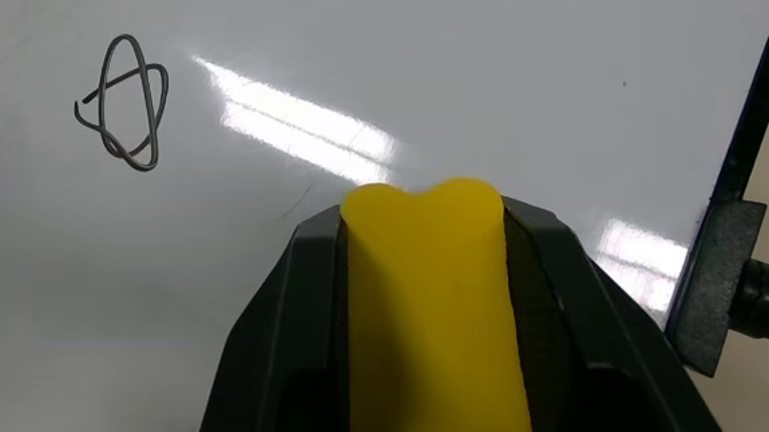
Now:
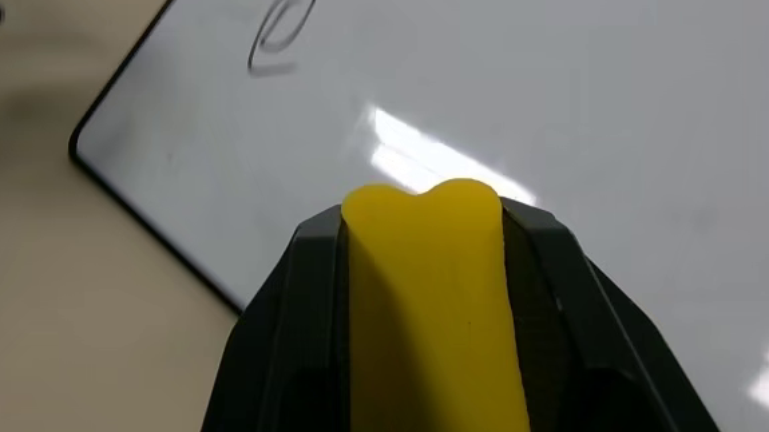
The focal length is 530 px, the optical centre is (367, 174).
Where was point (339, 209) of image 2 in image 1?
on the gripper
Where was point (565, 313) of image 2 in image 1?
on the gripper
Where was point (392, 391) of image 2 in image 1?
on the gripper
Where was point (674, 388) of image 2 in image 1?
on the gripper
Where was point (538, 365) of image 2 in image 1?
on the gripper
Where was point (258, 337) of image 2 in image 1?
on the gripper
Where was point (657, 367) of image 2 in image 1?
on the gripper
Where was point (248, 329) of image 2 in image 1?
on the gripper
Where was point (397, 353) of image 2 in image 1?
on the gripper
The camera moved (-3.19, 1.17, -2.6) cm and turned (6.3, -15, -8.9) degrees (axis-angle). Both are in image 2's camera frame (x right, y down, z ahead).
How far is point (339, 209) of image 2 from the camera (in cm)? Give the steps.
Match in image 1: it moves with the camera, so can't triangulate
Depth by eye ≈ 9.9 cm
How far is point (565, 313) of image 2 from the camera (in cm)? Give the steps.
Match in image 1: it moves with the camera, so can't triangulate
Depth by eye ≈ 6.6 cm
